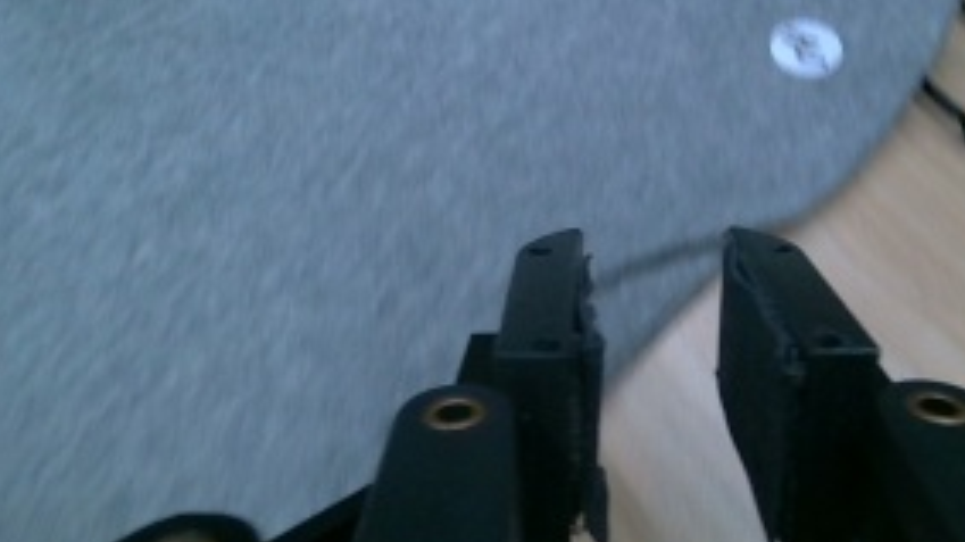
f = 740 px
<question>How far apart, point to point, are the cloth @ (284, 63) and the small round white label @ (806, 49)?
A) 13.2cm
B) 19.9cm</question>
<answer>A)</answer>
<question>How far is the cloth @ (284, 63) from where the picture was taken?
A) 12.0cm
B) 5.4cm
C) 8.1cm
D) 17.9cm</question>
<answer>D)</answer>
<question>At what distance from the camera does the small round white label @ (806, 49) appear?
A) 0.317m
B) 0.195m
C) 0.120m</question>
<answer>B)</answer>
